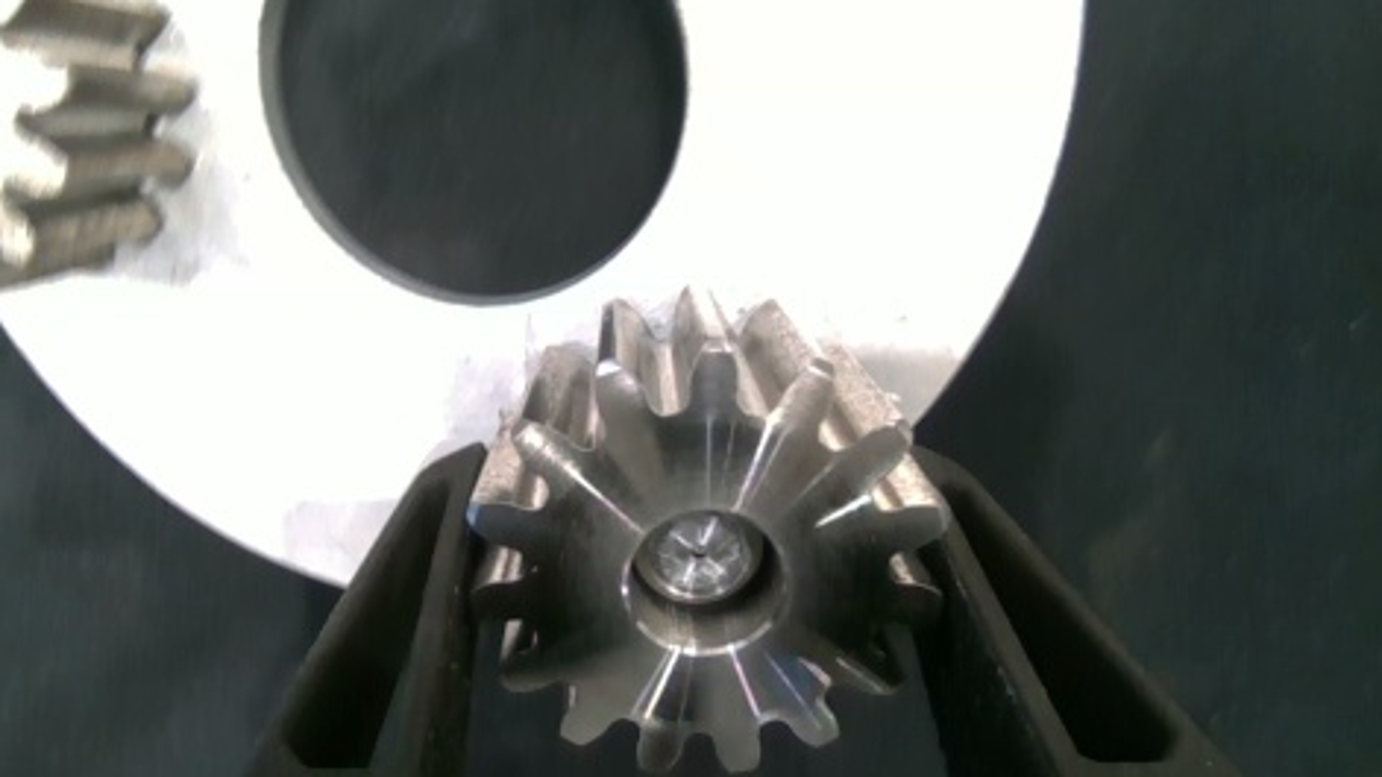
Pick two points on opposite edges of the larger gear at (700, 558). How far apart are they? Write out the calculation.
True size ≈ 4.5 cm
Edge pixels: (620, 720), (808, 343)
Size in the image = sqrt((808 - 620)^2 + (720 - 343)^2) = 421 px
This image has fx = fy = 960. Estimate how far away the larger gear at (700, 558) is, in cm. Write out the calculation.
Distance from the camera = focal length * true size / size in the image = 960 * 4.5 / 421 = 10.3 cm
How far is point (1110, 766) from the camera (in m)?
0.07
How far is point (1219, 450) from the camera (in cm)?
13.1
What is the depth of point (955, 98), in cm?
11.1
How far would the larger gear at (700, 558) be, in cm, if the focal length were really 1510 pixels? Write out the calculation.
Distance from the camera = focal length * true size / size in the image = 1510 * 4.5 / 421 = 16.1 cm
